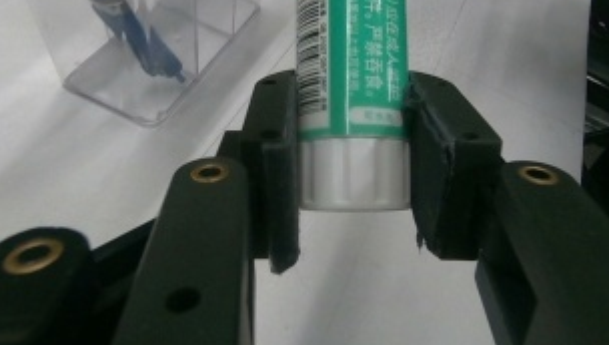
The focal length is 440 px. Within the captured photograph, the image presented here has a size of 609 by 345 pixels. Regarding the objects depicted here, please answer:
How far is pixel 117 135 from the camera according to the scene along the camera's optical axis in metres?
0.223

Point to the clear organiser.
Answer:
(147, 19)

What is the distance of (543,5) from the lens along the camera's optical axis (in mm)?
364

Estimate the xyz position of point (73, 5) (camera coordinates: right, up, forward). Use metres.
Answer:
(-0.093, 0.068, 0.175)

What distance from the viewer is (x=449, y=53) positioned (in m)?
0.305

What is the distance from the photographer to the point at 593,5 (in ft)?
2.591

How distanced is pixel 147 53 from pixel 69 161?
2.62 inches

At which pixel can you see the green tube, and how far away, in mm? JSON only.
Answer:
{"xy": [351, 31], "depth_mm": 93}

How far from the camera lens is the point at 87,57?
0.201m

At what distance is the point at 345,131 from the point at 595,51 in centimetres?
81.3

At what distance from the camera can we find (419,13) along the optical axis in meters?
0.325

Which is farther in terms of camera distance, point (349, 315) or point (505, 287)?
point (349, 315)

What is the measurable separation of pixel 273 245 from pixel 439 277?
0.480 feet

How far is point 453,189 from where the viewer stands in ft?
0.259

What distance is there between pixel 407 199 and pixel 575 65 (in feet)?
1.005

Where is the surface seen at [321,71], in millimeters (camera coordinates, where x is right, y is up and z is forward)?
(4, 22, 95)

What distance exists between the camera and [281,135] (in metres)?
0.081

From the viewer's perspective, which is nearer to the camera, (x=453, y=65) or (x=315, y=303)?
(x=315, y=303)

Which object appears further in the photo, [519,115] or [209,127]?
[519,115]
